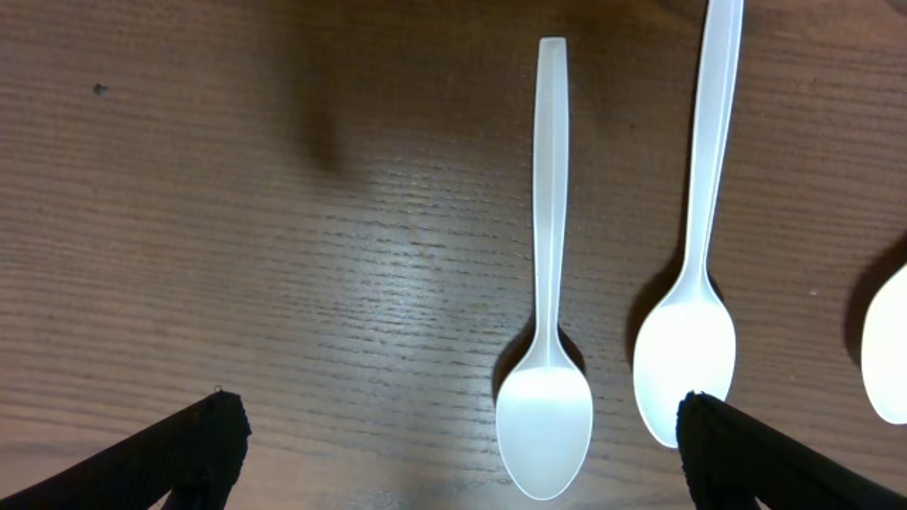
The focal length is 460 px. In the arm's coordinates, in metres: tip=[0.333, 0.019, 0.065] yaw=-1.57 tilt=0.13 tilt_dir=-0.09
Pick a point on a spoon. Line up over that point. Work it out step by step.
Spoon: at (543, 412)
Where the gripper would land: (451, 280)
Offset right in the image: about 0.035 m
Offset up in the image: about -0.049 m
Image right, in the arm's axes = (cos(yaw), sin(yaw)) = (cos(-1.57), sin(-1.57)) = (0.001, -1.000)
Image up, in the arm's axes = (-sin(yaw), cos(yaw)) = (1.000, 0.001)
Move = offset right * image right + offset up * image up = 0.035 * (0.001, -1.000) + (-0.049) * (1.000, 0.001) = (-0.049, -0.035) m
Target = tip + move = (0.333, 0.019) + (-0.049, -0.035) = (0.284, -0.016) m
Length of the move = sqrt((-0.049)^2 + (-0.035)^2) = 0.060 m
Already lined up (within 0.02 m)? 0.060 >= 0.02, so no
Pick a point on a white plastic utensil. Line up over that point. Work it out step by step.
White plastic utensil: at (883, 356)
Where the gripper would land: (451, 280)
Offset right in the image: about 0.158 m
Offset up in the image: about -0.024 m
Image right, in the arm's axes = (cos(yaw), sin(yaw)) = (cos(-1.57), sin(-1.57)) = (0.001, -1.000)
Image up, in the arm's axes = (-sin(yaw), cos(yaw)) = (1.000, 0.001)
Move = offset right * image right + offset up * image up = 0.158 * (0.001, -1.000) + (-0.024) * (1.000, 0.001) = (-0.024, -0.158) m
Target = tip + move = (0.333, 0.019) + (-0.024, -0.158) = (0.309, -0.139) m
Length of the move = sqrt((-0.024)^2 + (-0.158)^2) = 0.160 m
Already lined up (within 0.02 m)? 0.160 >= 0.02, so no
